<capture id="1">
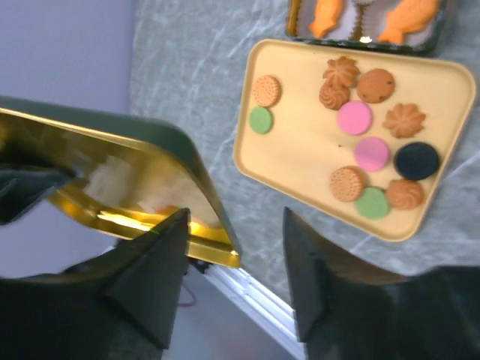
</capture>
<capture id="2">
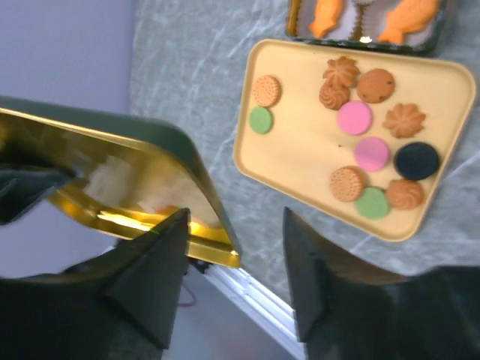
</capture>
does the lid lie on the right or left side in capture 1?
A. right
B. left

B

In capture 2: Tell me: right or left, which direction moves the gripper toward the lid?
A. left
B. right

A

